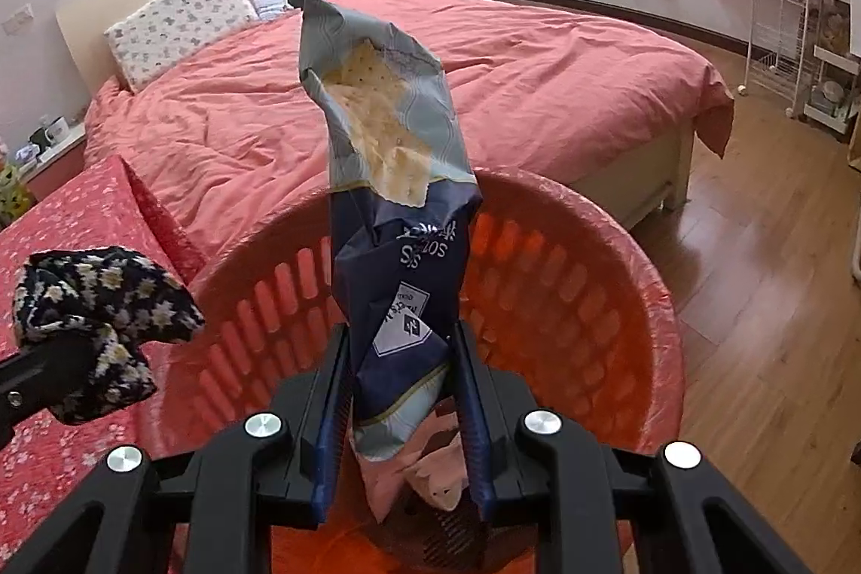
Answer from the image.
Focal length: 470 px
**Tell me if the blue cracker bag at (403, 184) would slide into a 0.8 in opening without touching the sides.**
No

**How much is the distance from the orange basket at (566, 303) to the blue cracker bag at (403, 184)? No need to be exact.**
8 in

